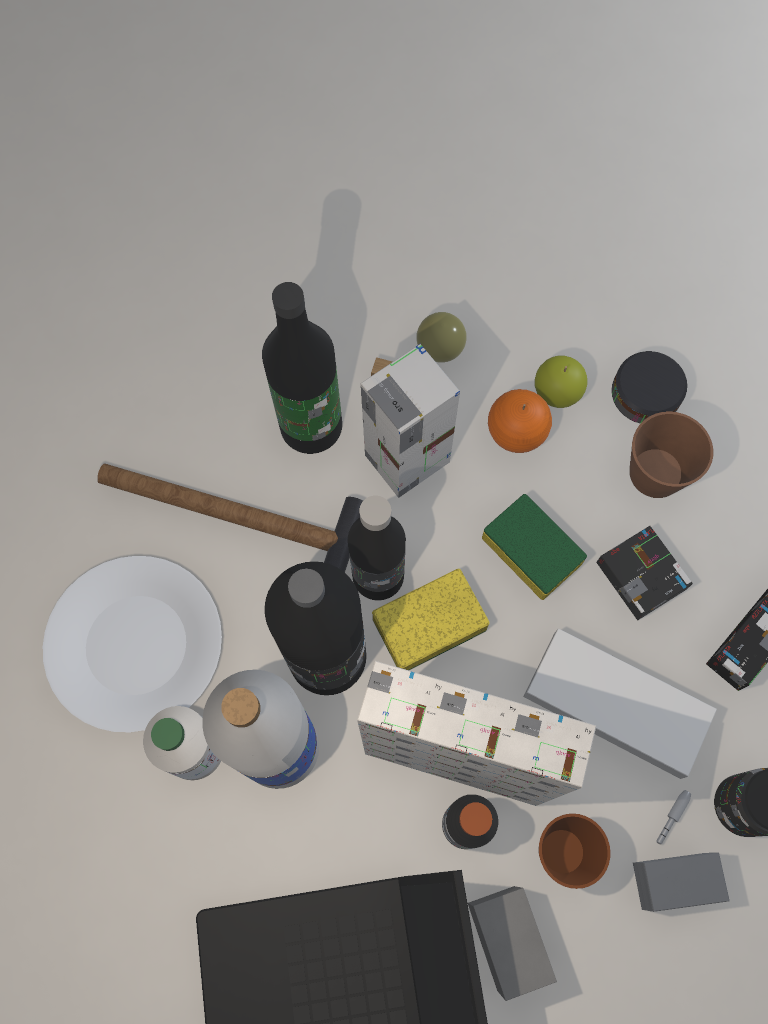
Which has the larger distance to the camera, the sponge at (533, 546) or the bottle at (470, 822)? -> sponge
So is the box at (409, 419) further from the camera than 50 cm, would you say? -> yes
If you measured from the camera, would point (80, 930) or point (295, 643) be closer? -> point (295, 643)
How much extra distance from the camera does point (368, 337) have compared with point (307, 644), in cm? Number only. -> 37.4
